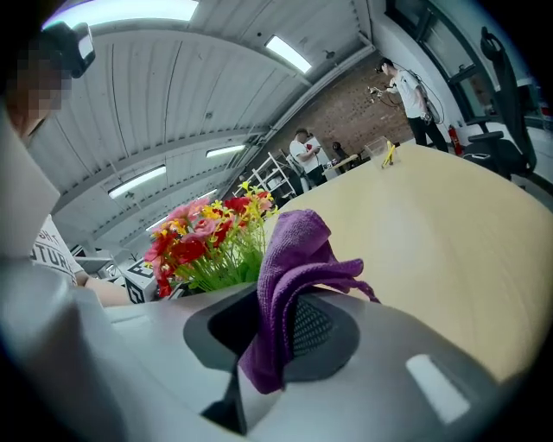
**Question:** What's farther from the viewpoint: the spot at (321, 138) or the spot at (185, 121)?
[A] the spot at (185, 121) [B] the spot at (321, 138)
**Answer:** B

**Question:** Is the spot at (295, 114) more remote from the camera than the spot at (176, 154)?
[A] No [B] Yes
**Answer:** B

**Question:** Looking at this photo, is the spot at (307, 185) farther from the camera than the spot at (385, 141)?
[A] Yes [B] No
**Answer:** A

